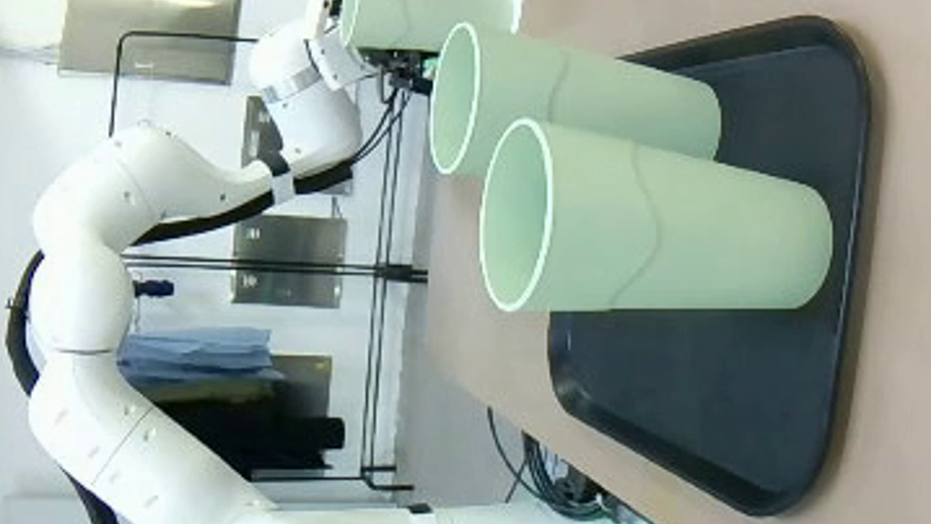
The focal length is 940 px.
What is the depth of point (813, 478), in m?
0.443
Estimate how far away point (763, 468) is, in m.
0.497
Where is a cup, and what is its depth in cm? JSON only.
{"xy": [600, 221], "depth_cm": 38.6}
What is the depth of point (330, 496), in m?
4.456
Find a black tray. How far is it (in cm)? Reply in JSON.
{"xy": [722, 395], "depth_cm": 53.6}
